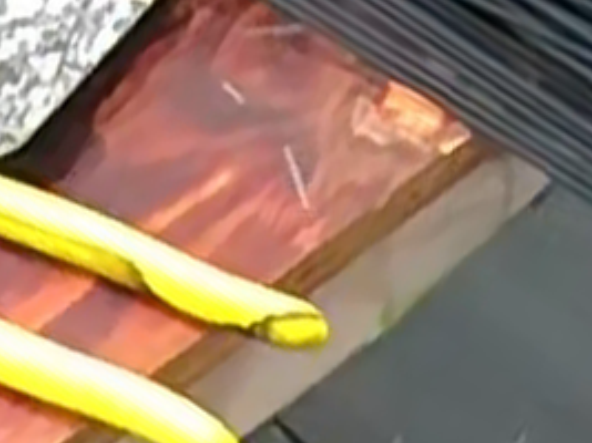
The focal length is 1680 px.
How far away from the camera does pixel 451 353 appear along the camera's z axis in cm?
122.8

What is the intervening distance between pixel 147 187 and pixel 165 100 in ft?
0.105

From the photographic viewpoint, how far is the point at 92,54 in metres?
0.457

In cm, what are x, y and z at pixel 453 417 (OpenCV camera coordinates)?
(11.4, 14.2, 122.2)

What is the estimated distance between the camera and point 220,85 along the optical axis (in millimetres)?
454

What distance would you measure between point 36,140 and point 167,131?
0.108 ft

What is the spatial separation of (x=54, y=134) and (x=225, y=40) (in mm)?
59

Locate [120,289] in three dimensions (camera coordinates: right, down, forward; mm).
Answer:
(-41, 16, 402)

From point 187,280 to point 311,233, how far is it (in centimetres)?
3.8

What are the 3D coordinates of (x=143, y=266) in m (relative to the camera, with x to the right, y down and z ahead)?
(-0.035, 0.010, 0.397)

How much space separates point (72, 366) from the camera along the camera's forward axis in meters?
0.374

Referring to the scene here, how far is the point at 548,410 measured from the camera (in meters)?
1.217

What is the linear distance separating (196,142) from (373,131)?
0.046 meters

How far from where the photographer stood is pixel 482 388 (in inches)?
48.04

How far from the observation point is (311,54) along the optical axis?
0.458 m

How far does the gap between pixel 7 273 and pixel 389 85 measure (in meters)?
0.113

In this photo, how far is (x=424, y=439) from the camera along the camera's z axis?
4.012ft

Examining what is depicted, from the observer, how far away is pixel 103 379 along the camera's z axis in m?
0.371
